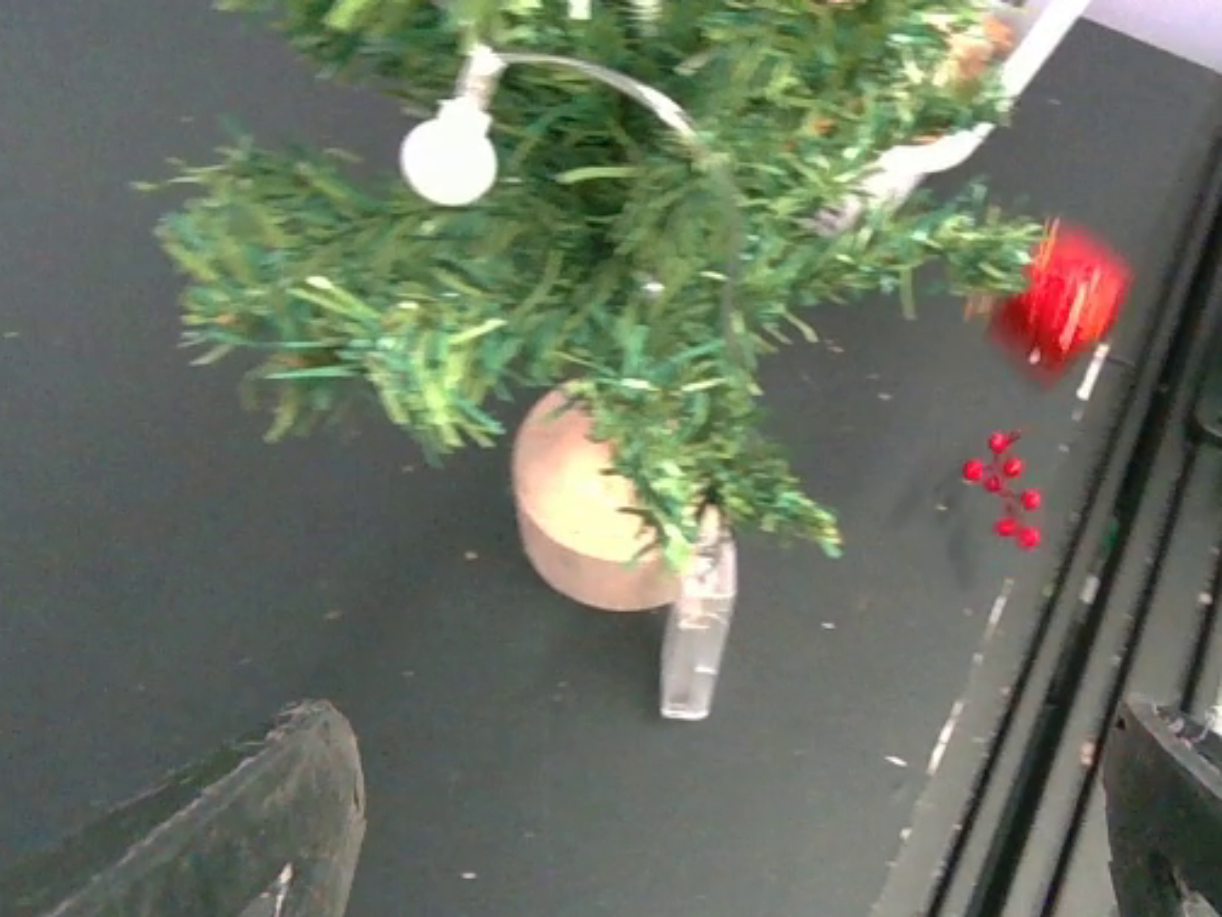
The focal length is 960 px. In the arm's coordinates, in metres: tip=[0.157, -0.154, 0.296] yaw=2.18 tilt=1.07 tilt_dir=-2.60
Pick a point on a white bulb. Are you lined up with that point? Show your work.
White bulb: at (447, 154)
Going straight down, the gripper lands: below the image
Offset right in the image ≈ -0.051 m
Offset up in the image ≈ 0.111 m
Image right, in the arm's axes = (cos(yaw), sin(yaw)) = (cos(2.18), sin(2.18)) = (-0.572, 0.820)
Image up, in the arm's axes = (-sin(yaw), cos(yaw)) = (-0.820, -0.572)
Move = offset right × image right + offset up × image up = -0.051 × (-0.572, 0.820) + 0.111 × (-0.820, -0.572) = (-0.062, -0.105) m
New position = tip + move = (0.157, -0.154) + (-0.062, -0.105) = (0.095, -0.259) m
Distance to move = √((-0.062)² + (-0.105)²) = 0.122 m
Lined up (within 0.02 m)? 0.122 ≥ 0.02, so no
